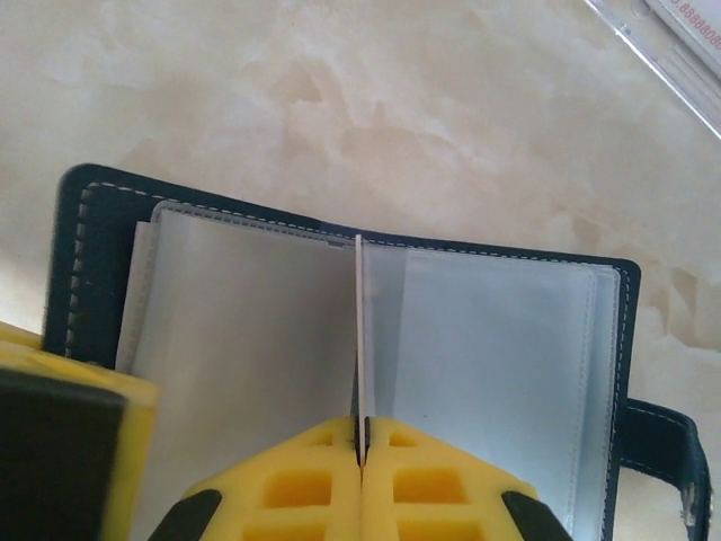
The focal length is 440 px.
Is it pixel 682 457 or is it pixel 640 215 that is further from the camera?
pixel 640 215

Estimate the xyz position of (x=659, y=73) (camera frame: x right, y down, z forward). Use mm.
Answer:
(94, -64, 138)

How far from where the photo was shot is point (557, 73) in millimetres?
136

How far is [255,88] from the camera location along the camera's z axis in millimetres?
129

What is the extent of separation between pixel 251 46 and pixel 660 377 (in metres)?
0.161

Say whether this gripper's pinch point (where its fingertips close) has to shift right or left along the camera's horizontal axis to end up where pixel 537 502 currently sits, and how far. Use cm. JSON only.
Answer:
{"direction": "right", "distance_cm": 2.4}

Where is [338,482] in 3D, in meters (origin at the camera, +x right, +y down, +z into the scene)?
(-0.003, 0.031, 0.066)

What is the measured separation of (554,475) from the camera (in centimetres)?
12.2

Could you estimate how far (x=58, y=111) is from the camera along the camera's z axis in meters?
0.125

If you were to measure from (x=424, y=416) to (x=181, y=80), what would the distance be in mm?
119

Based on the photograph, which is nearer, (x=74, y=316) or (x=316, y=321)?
(x=74, y=316)

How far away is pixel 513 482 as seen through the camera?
0.065m

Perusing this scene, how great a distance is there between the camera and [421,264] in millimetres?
125

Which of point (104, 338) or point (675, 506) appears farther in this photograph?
point (675, 506)

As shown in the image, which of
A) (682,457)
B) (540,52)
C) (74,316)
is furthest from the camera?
(540,52)

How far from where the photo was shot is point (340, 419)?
89 mm

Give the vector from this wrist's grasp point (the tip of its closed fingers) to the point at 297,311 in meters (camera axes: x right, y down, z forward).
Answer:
(-0.017, -0.026, 0.022)

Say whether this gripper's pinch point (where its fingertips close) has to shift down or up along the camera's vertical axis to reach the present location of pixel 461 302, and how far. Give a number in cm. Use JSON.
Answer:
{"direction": "up", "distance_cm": 2.8}

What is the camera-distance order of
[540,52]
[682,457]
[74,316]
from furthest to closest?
[540,52] → [682,457] → [74,316]

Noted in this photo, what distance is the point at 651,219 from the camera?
0.138 m

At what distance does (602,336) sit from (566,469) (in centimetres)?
3.8

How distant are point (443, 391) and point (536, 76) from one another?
100 millimetres

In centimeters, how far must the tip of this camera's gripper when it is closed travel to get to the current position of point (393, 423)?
1.0

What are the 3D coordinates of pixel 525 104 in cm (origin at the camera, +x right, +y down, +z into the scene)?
(5.1, -5.3, 13.5)

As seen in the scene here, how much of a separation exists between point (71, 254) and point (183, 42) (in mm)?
84

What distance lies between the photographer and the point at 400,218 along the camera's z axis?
0.132 m

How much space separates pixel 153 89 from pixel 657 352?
0.172 meters
